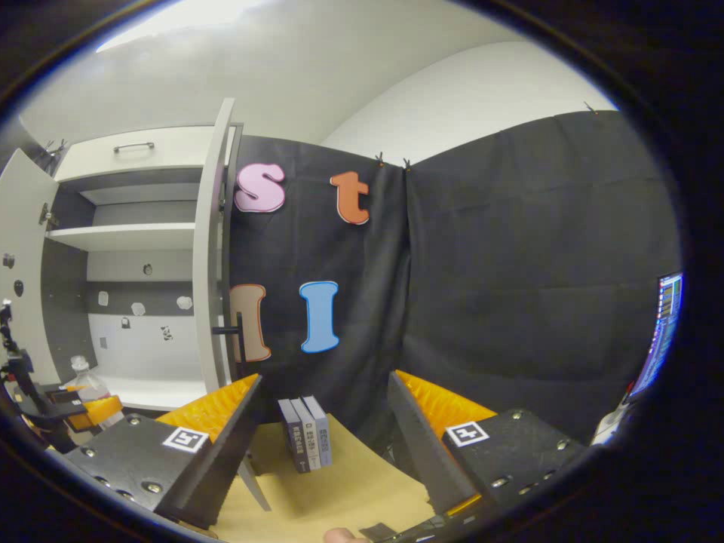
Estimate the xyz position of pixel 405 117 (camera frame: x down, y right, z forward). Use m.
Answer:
(-1.253, 0.372, 1.389)

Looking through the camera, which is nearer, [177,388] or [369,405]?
[177,388]

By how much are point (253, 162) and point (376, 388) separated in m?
1.247

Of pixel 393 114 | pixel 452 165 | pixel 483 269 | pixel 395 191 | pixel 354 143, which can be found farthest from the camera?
pixel 354 143

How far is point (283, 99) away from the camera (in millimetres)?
1561

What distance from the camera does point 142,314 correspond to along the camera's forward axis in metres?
0.503

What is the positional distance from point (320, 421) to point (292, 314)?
0.453m

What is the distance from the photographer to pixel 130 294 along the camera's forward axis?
1.593ft

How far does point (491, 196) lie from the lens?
74.9 centimetres

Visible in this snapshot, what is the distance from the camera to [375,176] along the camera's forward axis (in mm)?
1068

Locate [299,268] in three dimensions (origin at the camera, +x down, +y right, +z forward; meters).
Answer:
(-0.014, -0.230, 0.858)

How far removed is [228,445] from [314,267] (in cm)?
84.3

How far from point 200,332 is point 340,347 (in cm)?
80.5

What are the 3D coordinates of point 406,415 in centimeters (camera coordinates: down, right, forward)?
(8.6, 2.8, 10.6)

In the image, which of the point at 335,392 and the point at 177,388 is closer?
the point at 177,388

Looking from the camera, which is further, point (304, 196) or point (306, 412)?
point (304, 196)

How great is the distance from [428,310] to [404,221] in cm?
45.7

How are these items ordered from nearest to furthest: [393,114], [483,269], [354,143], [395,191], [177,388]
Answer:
[177,388]
[483,269]
[395,191]
[393,114]
[354,143]

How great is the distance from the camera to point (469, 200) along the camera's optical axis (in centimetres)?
82.5

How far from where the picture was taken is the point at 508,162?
67.7cm

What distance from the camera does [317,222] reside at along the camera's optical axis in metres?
0.903

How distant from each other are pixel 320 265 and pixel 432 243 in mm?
471

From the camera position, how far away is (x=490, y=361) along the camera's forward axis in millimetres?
695
